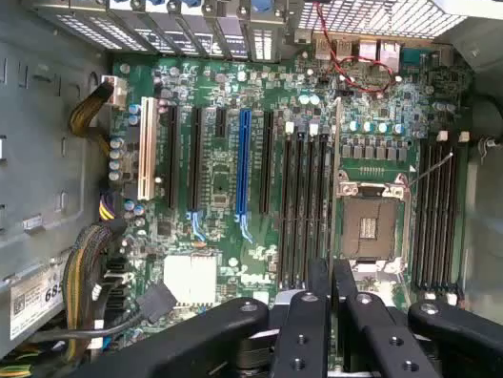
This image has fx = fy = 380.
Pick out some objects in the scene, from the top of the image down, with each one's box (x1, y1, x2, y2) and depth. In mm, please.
green computer motherboard: [110, 48, 472, 345], 331 mm
black yellow cable bundle: [69, 82, 113, 155], 254 mm
black memory slot: [166, 106, 180, 209], 319 mm
black memory slot: [215, 107, 227, 137], 323 mm
black memory slot: [187, 108, 204, 212], 324 mm
blue expansion slot: [235, 110, 252, 242], 325 mm
black memory slot: [259, 111, 273, 214], 325 mm
black memory slot: [288, 132, 305, 287], 337 mm
black memory slot: [313, 134, 328, 258], 333 mm
black memory slot: [277, 136, 292, 284], 332 mm
black memory slot: [301, 137, 315, 281], 337 mm
black memory slot: [412, 140, 430, 290], 348 mm
black memory slot: [434, 145, 453, 287], 348 mm
black memory slot: [443, 148, 462, 285], 346 mm
black yellow cable bundle: [99, 195, 115, 220], 289 mm
black yellow cable bundle: [63, 223, 123, 362], 245 mm

